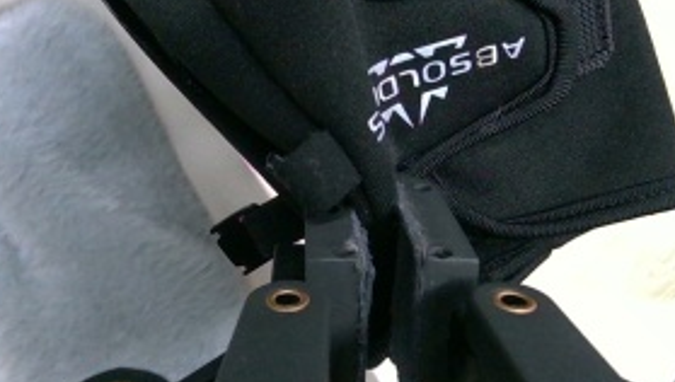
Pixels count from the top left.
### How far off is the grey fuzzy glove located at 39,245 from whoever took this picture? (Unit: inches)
That's 7.2 in.

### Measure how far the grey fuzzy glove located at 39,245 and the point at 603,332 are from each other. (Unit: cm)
roughly 29.8 cm

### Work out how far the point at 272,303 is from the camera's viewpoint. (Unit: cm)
Somewhere near 7.0 cm.

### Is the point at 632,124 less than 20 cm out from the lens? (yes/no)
yes

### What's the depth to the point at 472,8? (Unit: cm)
10.4 cm.

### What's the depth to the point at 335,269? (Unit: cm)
Depth: 7.8 cm.

